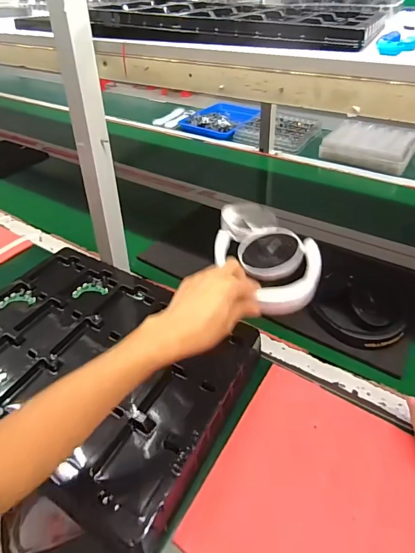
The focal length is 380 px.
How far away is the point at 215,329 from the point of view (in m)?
0.461

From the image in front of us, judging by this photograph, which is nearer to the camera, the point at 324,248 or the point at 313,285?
the point at 313,285

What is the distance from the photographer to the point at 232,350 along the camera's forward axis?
637 mm

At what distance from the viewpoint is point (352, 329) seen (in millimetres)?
662

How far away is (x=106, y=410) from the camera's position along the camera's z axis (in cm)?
44.1

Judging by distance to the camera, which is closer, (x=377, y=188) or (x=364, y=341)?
(x=364, y=341)

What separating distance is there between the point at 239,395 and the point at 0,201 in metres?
0.980

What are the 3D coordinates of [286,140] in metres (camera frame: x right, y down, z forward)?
(0.283, -0.493, 1.261)

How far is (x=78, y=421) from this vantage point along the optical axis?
428 mm

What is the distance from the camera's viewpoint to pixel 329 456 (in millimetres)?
545

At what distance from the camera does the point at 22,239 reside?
2.971ft

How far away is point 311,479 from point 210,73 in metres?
0.525

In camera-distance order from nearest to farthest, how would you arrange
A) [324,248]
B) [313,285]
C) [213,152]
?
[313,285] < [324,248] < [213,152]

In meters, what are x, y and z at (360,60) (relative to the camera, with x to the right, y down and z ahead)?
(0.169, -0.237, 0.368)

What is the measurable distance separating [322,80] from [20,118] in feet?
8.329

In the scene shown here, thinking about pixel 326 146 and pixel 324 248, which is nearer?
pixel 324 248

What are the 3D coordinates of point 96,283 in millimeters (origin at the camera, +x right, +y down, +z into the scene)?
(-212, 2, 741)

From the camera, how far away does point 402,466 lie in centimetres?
52.3

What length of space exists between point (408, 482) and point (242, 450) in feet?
0.649

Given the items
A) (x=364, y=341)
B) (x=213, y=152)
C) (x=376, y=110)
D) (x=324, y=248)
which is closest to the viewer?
(x=376, y=110)

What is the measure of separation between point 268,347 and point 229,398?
4.94 inches

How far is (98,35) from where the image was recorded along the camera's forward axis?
507mm

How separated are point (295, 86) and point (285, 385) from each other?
0.431m
